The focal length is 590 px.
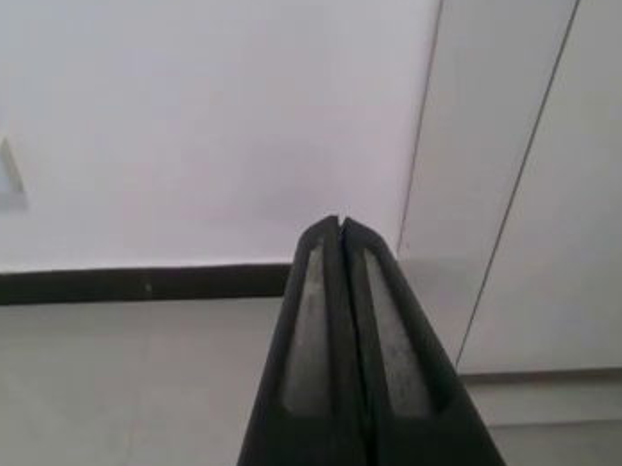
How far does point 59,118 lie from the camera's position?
68.0 centimetres

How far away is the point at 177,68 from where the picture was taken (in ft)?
2.167

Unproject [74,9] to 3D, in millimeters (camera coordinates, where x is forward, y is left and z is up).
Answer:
(611, 250, 234)

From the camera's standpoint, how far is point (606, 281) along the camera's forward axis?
583 mm

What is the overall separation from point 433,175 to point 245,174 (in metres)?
0.237

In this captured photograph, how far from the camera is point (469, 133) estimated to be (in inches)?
22.71

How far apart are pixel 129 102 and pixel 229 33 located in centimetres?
14.4

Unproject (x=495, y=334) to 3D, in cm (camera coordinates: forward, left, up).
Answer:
(61.7, -19.4, -10.8)

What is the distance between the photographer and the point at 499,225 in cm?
51.8

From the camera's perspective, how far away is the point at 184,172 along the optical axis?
29.24 inches

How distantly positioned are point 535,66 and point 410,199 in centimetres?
35.4

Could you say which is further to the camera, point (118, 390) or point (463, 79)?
point (118, 390)

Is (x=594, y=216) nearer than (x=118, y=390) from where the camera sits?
Yes

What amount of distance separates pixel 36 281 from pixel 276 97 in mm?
434

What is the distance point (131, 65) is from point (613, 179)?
50.1 cm

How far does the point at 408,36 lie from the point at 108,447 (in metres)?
0.611

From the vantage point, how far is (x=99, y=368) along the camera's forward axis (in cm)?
78.1

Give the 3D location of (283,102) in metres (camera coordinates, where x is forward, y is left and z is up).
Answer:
(0.699, 0.035, 0.155)

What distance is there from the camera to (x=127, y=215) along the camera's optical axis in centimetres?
77.3

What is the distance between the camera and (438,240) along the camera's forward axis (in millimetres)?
681
